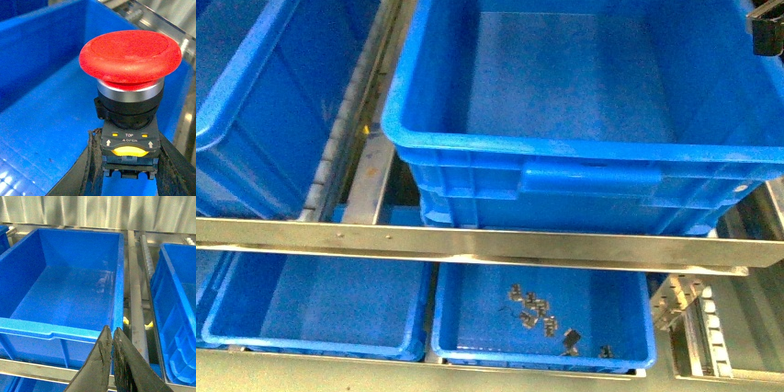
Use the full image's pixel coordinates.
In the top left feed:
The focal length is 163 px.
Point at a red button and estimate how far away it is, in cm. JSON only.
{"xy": [130, 61], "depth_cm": 6.2}
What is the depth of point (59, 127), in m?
0.364
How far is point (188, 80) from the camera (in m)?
0.405
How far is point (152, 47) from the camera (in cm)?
7.0
